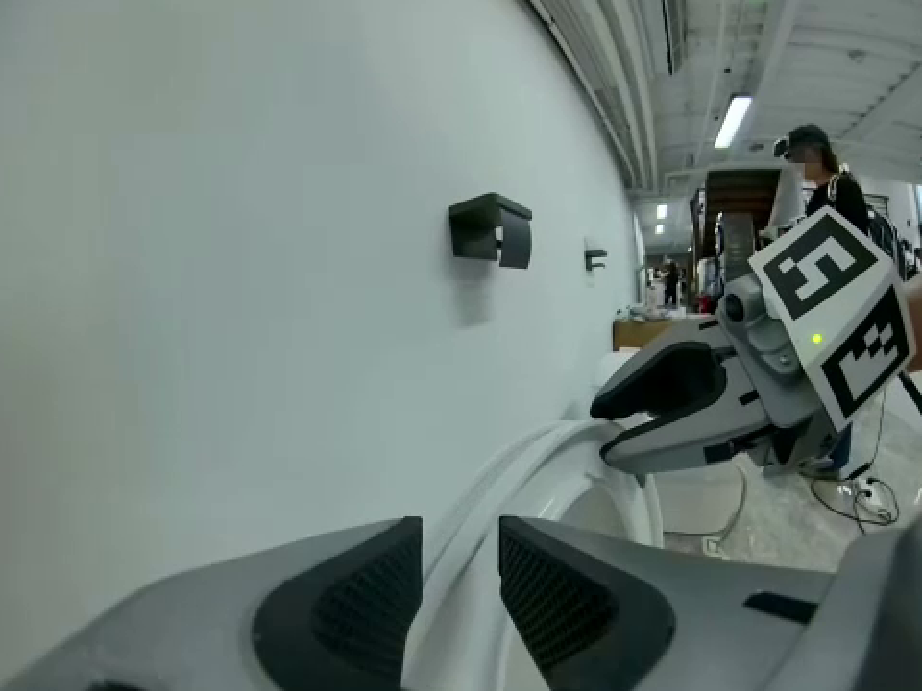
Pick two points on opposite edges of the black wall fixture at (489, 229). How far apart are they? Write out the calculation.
Actual span: about 12.4 cm
Opposite edges: (489, 194), (489, 262)
Span in the image = 262 - 194 = 68 px
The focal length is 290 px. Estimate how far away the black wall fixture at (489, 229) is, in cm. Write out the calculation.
Depth = focal length * actual span / span in the image = 290 * 12.4 / 68 = 52.9 cm
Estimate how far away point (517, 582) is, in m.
0.085
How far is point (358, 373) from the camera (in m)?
0.400
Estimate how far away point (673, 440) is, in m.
0.133
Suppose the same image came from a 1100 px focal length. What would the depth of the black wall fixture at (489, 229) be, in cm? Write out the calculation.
Depth = focal length * actual span / span in the image = 1100 * 12.4 / 68 = 200.6 cm
